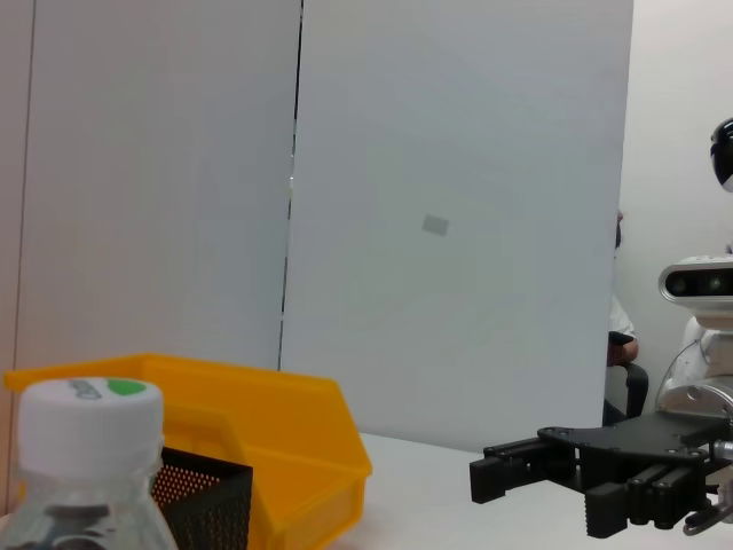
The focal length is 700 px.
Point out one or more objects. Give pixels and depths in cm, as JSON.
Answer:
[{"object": "bottle cap", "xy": [93, 425], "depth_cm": 15.6}, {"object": "pen holder", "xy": [204, 499], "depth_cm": 30.4}, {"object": "bin", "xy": [276, 448], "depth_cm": 53.8}]

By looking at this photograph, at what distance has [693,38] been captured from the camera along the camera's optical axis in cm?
239.2

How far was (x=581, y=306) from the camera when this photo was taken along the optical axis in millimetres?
797

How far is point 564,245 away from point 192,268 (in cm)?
41.7

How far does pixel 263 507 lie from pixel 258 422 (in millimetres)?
158

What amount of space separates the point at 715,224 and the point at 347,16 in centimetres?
191.8

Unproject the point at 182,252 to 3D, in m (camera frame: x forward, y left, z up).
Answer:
(0.731, 0.185, 0.026)

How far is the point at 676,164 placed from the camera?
7.922 ft

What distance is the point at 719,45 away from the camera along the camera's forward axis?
2.36m

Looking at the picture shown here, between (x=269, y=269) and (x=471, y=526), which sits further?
(x=269, y=269)

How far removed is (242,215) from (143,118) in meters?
0.19

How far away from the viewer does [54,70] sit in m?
0.57

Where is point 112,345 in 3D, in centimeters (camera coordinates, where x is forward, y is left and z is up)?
(64.8, 22.8, -6.3)

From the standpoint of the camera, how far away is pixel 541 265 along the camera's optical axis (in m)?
0.81

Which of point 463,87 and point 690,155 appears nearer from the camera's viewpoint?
point 463,87

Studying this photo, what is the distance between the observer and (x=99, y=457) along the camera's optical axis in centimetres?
15.7

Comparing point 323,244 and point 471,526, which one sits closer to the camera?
point 471,526

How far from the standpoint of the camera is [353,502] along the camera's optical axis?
49.6cm
